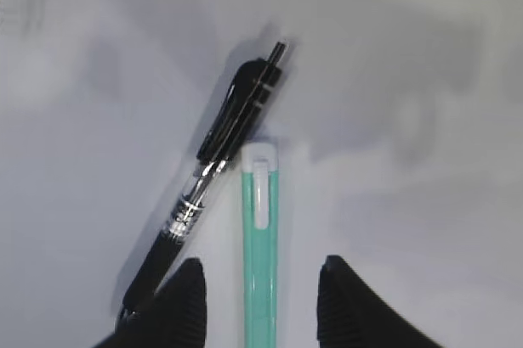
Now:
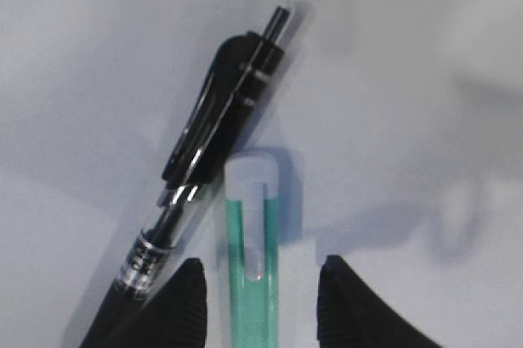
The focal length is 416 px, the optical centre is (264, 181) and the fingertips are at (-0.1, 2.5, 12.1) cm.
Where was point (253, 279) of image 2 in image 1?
[261, 228]
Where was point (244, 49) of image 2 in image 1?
[255, 70]
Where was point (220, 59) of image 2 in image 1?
[239, 77]
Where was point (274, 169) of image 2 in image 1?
[276, 150]
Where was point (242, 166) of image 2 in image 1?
[254, 149]
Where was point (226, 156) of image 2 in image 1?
[242, 141]
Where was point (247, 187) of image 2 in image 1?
[257, 164]
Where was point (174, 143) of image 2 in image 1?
[207, 130]
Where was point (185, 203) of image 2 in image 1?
[214, 173]
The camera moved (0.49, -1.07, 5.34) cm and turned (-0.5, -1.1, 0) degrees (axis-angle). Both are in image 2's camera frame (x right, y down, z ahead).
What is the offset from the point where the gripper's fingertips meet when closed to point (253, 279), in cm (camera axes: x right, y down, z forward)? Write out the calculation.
Same point in image 1: (261, 228)
Lens distortion: small
Without the rotation = (261, 228) rotated by (0.5, 1.1, 0) degrees = (269, 224)
Parallax in y = 224 - 279 = -55 px
Pixels from centre = 224 - 181 = 43 px
Depth = (focal length * move down - pixels from centre * move ahead) / parallax = (416 * (-1.07) - 43 * 5.34) / (-55) = (-445.12 - 229.62) / (-55) = -674.74 / (-55) = 12.3 cm
Right of the camera = (x - centre x) * depth / focal length = (253 - 264) * 12.3 / 416 = -0.3 cm
Down from the camera = (y - centre y) * depth / focal length = (279 - 181) * 12.3 / 416 = 2.9 cm
From the fingertips = (right, down, depth) - fingertips = (-0.3, 2.9, 12.3) - (-0.1, 2.5, 12.1) = (-0.2, 0.4, 0.2) cm
Would the fingertips close on that exact spot? yes
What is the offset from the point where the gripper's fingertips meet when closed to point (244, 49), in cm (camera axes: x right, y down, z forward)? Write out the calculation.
Same point in image 1: (255, 70)
Lens distortion: small
Without the rotation = (255, 70) rotated by (0.5, 1.1, 0) degrees = (263, 66)
Parallax in x = 263 - 244 = 19 px
Pixels from centre = 263 - 264 = -1 px
Depth = (focal length * move right - pixels from centre * move ahead) / parallax = (416 * 0.49 - (-1) * 5.34) / 19 = (203.84 - (-5.34)) / 19 = 209.18 / 19 = 11.0 cm
Right of the camera = (x - centre x) * depth / focal length = (244 - 264) * 11.0 / 416 = -0.5 cm
Down from the camera = (y - centre y) * depth / focal length = (49 - 181) * 11.0 / 416 = -3.5 cm
From the fingertips = (right, down, depth) - fingertips = (-0.5, -3.5, 11.0) - (-0.1, 2.5, 12.1) = (-0.4, -6.0, -1.1) cm
Would the fingertips close on that exact spot? no
